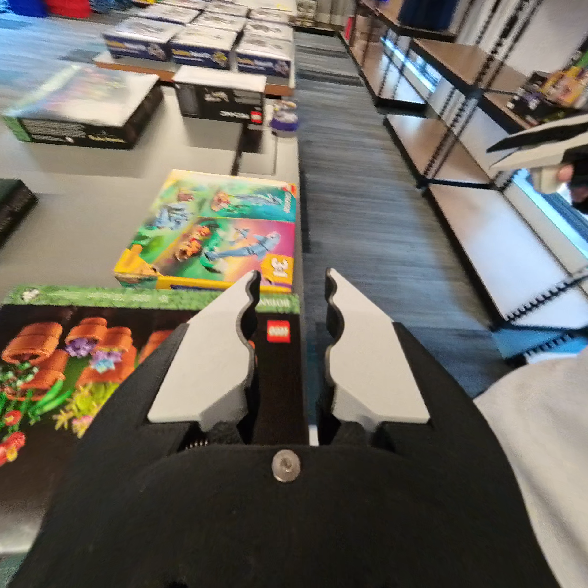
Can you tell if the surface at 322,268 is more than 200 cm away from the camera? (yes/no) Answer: No.
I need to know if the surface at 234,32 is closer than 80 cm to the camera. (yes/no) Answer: No.
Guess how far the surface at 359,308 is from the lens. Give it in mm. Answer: I'd estimate 101 mm.
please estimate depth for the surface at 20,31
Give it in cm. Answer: Approximately 317.2 cm.
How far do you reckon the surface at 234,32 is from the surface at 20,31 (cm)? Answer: About 439.2 cm, straight-line.
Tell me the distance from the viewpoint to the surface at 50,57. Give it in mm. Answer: 2773 mm.
